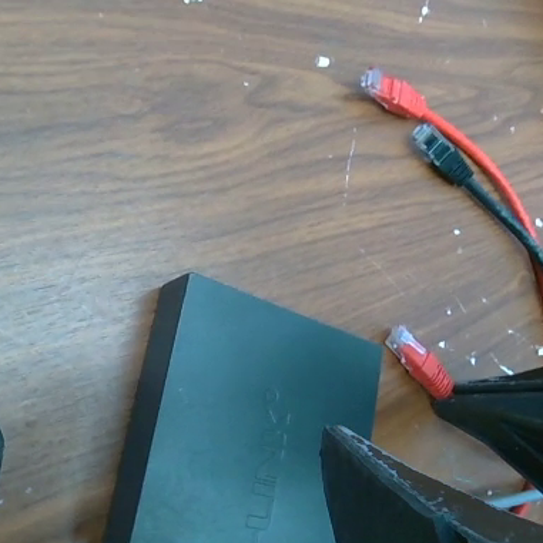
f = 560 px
Estimate how much forward motion is left before the fingertips draw level with the red plug seen at (416, 359). I need it in inches.
3.8 in

Side of the red plug seen at (416, 359) with respect to the end effector: left or right?
right

